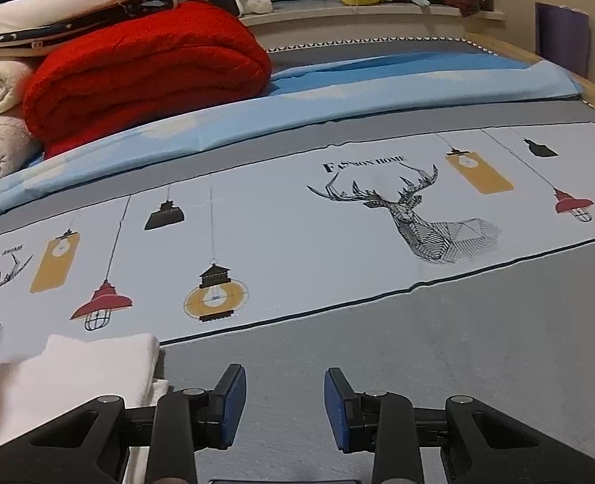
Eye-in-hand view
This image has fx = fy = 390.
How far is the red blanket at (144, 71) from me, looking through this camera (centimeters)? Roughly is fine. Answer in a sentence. The estimated depth of the red blanket at (144, 71) from the camera is 72 cm.
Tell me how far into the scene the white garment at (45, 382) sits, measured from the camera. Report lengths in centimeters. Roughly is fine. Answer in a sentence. The white garment at (45, 382) has a depth from the camera of 31 cm.
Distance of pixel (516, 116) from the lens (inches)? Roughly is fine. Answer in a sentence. The camera sees pixel (516, 116) at a depth of 27 in.
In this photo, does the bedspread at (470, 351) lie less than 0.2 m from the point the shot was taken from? no
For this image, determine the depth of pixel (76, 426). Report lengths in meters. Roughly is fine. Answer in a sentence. The depth of pixel (76, 426) is 0.07 m.
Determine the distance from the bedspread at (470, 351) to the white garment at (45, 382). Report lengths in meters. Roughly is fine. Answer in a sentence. The actual distance between the bedspread at (470, 351) and the white garment at (45, 382) is close to 0.40 m.
